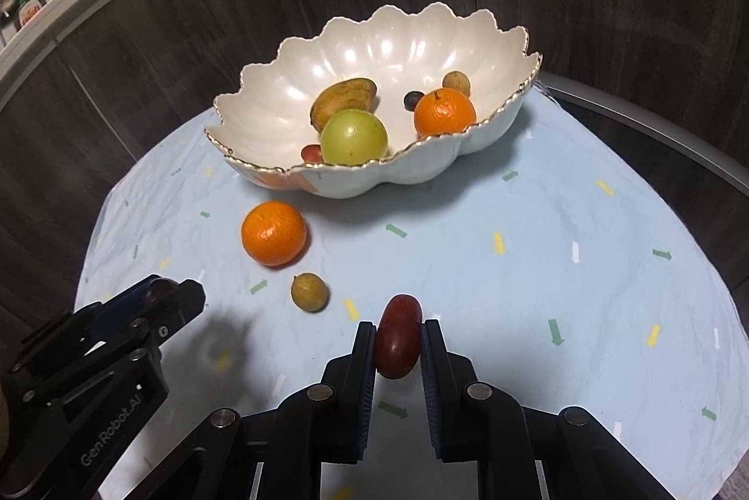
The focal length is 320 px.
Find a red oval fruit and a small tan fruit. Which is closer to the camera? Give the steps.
Red oval fruit: pixel (396, 337), depth ~ 10.8 cm
Small tan fruit: pixel (309, 292), depth ~ 17.8 cm
Comparison: 10.8 < 17.8
Closer to the camera: red oval fruit
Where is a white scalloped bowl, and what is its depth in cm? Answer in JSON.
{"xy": [405, 52], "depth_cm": 31.5}
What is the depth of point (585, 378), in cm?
13.6
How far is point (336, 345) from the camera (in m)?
0.175
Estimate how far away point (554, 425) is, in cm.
6.3
